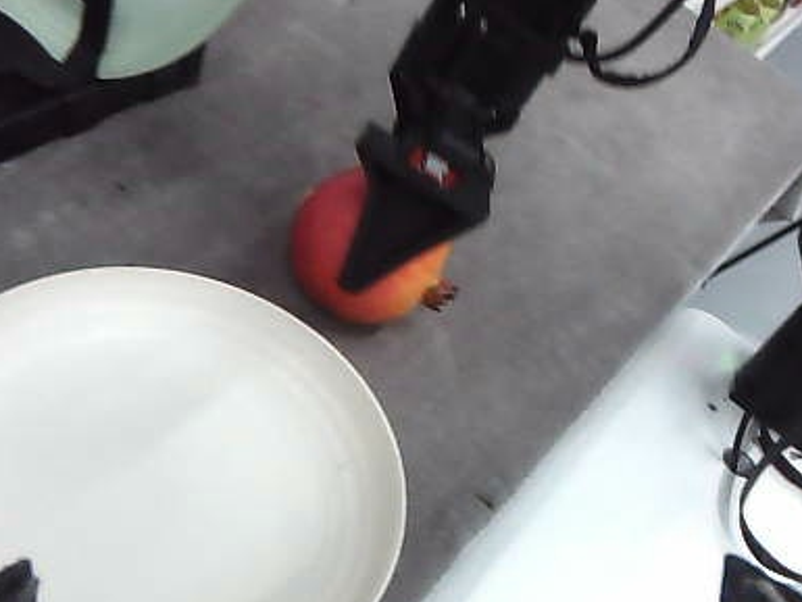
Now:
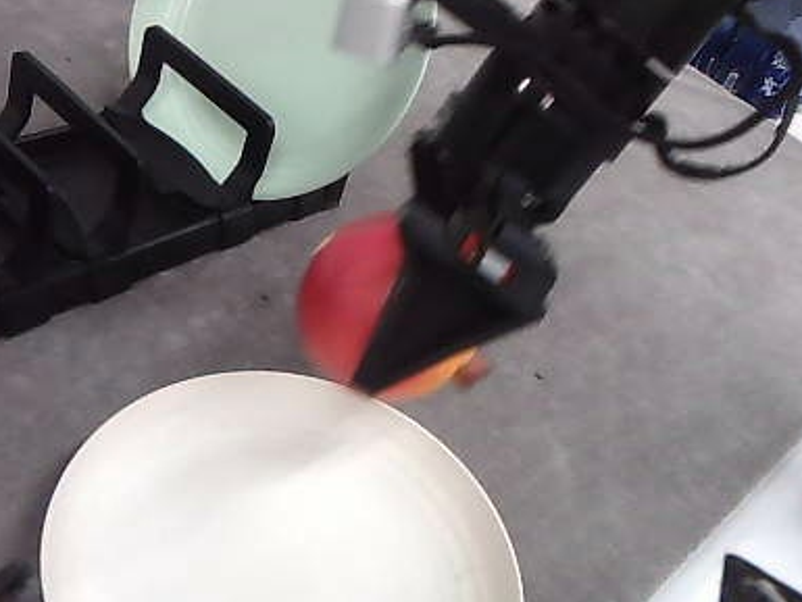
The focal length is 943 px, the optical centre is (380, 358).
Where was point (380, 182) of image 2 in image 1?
[243, 55]
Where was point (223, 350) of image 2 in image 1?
[78, 247]
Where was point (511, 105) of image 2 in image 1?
moved
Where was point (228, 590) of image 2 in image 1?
[96, 500]
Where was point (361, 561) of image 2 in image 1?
[238, 459]
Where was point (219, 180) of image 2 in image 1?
[59, 57]
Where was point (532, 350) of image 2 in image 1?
hidden
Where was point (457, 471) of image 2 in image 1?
[334, 361]
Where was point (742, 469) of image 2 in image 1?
[621, 339]
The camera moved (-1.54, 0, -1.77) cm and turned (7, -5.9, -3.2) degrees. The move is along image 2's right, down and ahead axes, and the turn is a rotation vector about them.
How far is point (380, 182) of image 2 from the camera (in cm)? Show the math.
Match in image 1: (243, 55)
Lens distortion: small
With the camera's turn undone = (243, 55) rotated by (-7, 5.9, 3.2) degrees = (357, 176)
Shift in x = 357 - 380 = -23 px
Pixels from centre = 357 - 380 = -23 px
Depth = (focal length × move right - pixels from centre × move ahead) / shift = (943 × (-1.54) - (-23) × (-1.77)) / (-23) = (-1452.22 - 40.71) / (-23) = -1492.93 / (-23) = 64.9 cm
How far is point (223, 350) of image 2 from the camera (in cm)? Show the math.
Match in image 1: (78, 247)
Lens distortion: small
With the camera's turn undone = (78, 247) rotated by (-7, 5.9, 3.2) degrees = (187, 351)
Shift in x = 187 - 223 = -36 px
Pixels from centre = 187 - 380 = -193 px
Depth = (focal length × move right - pixels from centre × move ahead) / shift = (943 × (-1.54) - (-193) × (-1.77)) / (-36) = (-1452.22 - 341.61) / (-36) = -1793.83 / (-36) = 49.8 cm
